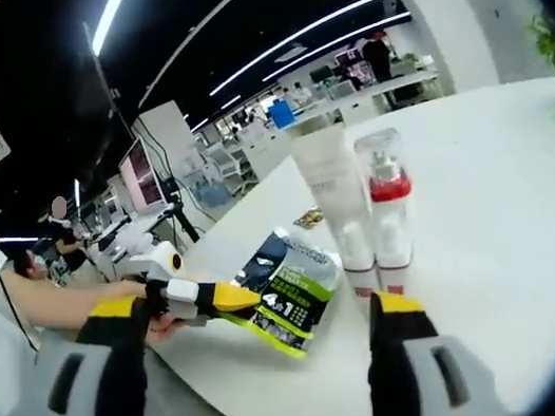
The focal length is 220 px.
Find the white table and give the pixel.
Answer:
[491,210]

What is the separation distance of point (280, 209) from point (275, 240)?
0.941ft

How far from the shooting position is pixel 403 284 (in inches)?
6.03

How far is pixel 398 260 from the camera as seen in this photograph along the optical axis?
0.146m

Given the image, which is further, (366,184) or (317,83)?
(317,83)

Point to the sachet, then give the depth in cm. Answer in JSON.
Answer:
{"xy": [290, 282], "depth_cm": 24.2}

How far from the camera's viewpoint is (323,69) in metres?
4.472

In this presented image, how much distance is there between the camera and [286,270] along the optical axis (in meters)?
0.251

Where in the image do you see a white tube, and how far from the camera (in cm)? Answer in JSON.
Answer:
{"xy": [326, 186], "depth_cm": 19.3}

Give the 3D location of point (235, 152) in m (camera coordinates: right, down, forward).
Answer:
(-0.694, -0.934, 3.607)

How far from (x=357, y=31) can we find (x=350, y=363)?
19.885 ft

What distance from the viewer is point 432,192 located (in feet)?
1.019

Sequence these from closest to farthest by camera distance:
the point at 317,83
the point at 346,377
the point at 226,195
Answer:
1. the point at 346,377
2. the point at 226,195
3. the point at 317,83

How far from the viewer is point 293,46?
14.417ft

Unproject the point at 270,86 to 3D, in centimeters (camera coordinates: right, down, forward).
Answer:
(-11.4, -299.7, 488.4)

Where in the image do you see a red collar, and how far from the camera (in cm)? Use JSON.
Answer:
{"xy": [391, 187], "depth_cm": 16.0}

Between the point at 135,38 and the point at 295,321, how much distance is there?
3.221 metres

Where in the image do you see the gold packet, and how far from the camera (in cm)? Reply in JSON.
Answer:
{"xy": [313, 216], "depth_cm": 44.9}

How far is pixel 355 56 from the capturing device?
3.694 m

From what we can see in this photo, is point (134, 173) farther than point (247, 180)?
No

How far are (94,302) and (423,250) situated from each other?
41.4 cm

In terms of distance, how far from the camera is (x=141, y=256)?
9.52 inches
